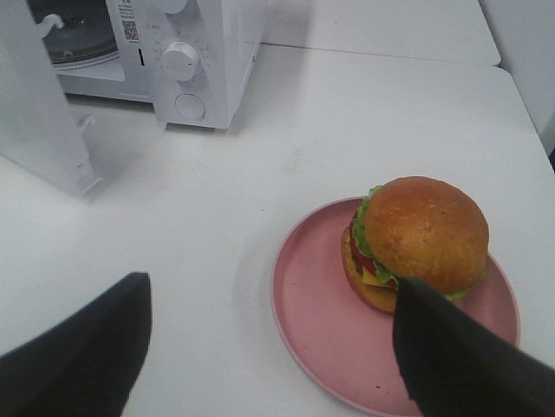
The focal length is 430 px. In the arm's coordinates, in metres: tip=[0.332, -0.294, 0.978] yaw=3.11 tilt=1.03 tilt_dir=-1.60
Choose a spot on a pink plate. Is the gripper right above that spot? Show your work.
Pink plate: at (321, 329)
Spot straight below the gripper: below the image
Gap right in the image ≈ 0.041 m
Gap up in the image ≈ 0.083 m
Image right, in the arm's axes = (cos(yaw), sin(yaw)) = (cos(3.11), sin(3.11)) = (-1.000, 0.032)
Image up, in the arm's axes = (-sin(yaw), cos(yaw)) = (-0.032, -1.000)
Move = gap right · image right + gap up · image up = 0.041 · (-1.000, 0.032) + 0.083 · (-0.032, -1.000) = (-0.044, -0.082) m
Target = tip + move = (0.332, -0.294) + (-0.044, -0.082) = (0.288, -0.376) m
Length of the move = √((-0.044)² + (-0.082)²) = 0.093 m
Lined up (within 0.02 m)? 0.093 ≥ 0.02, so no
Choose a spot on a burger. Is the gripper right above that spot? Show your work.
Burger: at (416, 243)
Spot straight below the gripper: below the image
Gap right in the image ≈ 0.103 m
Gap up in the image ≈ 0.112 m
Image right, in the arm's axes = (cos(yaw), sin(yaw)) = (cos(3.11), sin(3.11)) = (-1.000, 0.032)
Image up, in the arm's axes = (-sin(yaw), cos(yaw)) = (-0.032, -1.000)
Move = gap right · image right + gap up · image up = 0.103 · (-1.000, 0.032) + 0.112 · (-0.032, -1.000) = (-0.107, -0.109) m
Target = tip + move = (0.332, -0.294) + (-0.107, -0.109) = (0.225, -0.403) m
Length of the move = √((-0.107)² + (-0.109)²) = 0.153 m
Lined up (within 0.02 m)? 0.153 ≥ 0.02, so no
